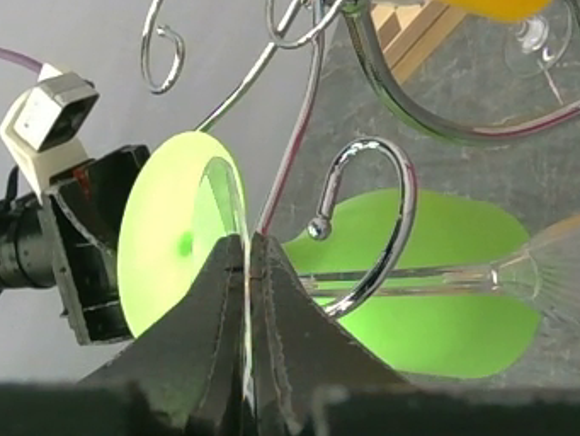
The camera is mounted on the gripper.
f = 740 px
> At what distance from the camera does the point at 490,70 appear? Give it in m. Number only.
0.632
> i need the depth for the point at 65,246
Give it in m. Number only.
0.430
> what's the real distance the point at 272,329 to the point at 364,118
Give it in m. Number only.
0.704
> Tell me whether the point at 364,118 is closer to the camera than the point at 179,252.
No.
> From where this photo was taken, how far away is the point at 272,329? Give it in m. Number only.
0.095
